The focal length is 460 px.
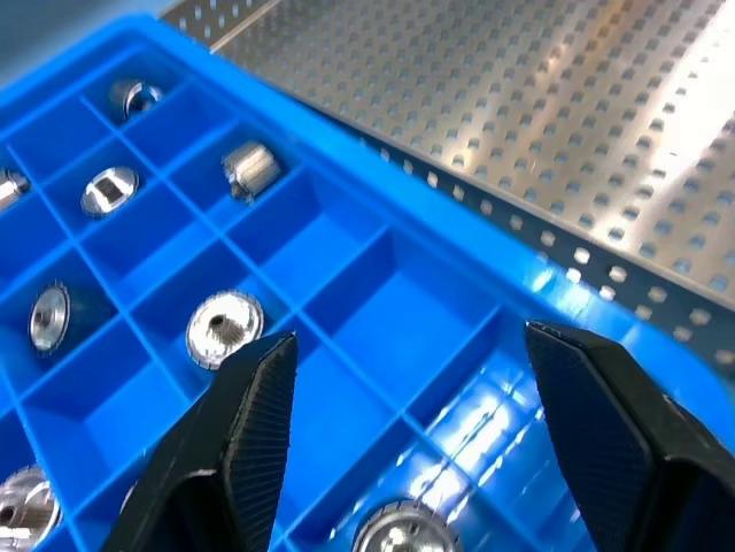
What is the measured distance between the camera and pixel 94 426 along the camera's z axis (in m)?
0.210

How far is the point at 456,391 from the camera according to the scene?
194mm

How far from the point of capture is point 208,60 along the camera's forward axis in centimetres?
23.6

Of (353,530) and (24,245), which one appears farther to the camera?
(24,245)

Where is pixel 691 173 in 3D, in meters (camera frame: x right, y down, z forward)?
(0.205, -0.068, 0.288)

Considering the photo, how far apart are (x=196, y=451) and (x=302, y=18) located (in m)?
0.476

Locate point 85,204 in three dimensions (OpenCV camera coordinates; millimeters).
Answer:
(-154, -41, 245)

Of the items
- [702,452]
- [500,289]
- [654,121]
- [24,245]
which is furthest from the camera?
[654,121]

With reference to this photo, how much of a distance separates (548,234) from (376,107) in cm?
17.4

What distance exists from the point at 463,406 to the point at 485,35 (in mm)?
335

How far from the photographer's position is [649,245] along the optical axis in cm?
26.9

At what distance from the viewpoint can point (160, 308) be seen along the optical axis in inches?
8.19

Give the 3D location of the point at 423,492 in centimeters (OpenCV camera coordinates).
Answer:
(2.1, 8.5, 18.2)

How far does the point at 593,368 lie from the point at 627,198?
255 millimetres

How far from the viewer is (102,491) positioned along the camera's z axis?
0.160 m

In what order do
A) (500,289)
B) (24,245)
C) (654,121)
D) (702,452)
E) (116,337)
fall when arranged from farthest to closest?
(654,121) > (24,245) > (116,337) > (500,289) > (702,452)

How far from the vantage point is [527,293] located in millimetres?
144

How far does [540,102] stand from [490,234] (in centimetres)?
23.8

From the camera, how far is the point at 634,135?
312 mm

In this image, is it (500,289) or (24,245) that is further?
(24,245)

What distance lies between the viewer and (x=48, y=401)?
0.631ft

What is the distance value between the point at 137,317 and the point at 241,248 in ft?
0.183

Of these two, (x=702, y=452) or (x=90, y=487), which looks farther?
(x=90, y=487)
